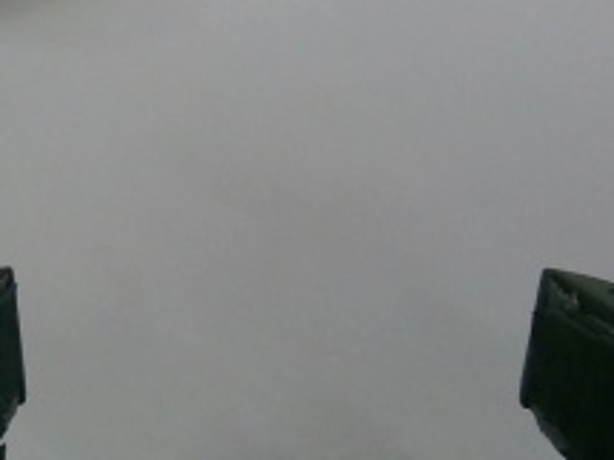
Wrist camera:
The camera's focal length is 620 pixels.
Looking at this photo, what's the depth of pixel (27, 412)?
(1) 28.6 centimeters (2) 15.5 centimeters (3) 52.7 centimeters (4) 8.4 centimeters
(2)
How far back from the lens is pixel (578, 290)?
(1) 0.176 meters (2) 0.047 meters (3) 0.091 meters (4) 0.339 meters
(3)
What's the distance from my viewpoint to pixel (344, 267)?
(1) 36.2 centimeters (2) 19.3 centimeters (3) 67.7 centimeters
(2)
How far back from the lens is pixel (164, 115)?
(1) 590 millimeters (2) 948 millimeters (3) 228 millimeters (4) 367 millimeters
(3)
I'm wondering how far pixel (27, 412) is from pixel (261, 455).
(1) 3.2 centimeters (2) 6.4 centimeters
(2)
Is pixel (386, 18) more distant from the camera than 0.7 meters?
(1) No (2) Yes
(1)
